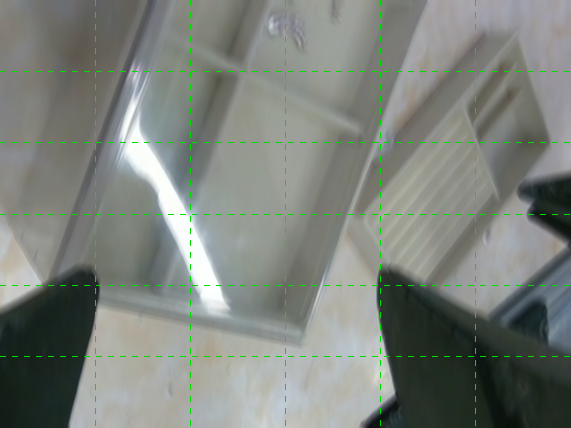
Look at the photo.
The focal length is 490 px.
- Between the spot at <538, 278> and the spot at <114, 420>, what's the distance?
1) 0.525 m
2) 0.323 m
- 1)
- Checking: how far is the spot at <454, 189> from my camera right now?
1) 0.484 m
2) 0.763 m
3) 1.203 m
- 1)
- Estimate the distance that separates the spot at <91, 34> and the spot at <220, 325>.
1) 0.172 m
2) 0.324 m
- 1)
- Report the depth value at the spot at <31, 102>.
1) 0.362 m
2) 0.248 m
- 2)
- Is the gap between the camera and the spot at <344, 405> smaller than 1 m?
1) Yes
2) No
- 1)
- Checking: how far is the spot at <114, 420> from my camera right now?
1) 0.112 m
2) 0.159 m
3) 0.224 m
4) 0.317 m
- 4)
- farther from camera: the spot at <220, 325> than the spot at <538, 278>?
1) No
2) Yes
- 1)
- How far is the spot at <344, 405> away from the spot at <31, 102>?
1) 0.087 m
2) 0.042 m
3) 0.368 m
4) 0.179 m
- 3)
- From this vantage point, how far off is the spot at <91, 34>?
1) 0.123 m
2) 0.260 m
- 2)
